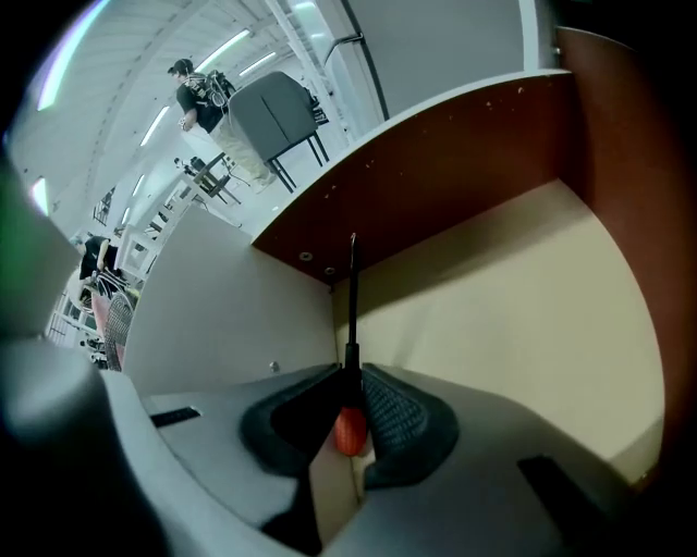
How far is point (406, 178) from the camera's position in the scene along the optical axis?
9.1 centimetres

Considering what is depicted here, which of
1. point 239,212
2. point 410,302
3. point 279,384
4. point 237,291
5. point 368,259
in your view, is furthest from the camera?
point 239,212

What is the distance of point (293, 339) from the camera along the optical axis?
0.398 ft

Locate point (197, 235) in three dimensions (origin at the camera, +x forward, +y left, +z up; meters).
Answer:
(0.084, 0.100, 0.032)

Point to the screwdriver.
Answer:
(352,309)

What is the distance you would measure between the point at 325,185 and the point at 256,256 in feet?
0.25

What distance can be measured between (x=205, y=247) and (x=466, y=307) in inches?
7.43

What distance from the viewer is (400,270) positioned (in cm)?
14.7

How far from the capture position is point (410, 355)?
0.12 m

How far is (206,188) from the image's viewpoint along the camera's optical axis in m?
1.66

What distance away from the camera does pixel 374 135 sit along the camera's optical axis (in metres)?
0.07

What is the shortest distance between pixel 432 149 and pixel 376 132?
0.04 meters

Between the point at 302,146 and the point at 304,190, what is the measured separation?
2.65 metres

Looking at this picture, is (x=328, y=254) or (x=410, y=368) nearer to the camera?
(x=410, y=368)

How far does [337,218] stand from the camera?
4.46 inches

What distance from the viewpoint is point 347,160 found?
80 millimetres

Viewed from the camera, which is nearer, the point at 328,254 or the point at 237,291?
the point at 237,291

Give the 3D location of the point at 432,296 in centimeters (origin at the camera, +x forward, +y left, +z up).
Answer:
(12.4, -6.8, -1.0)
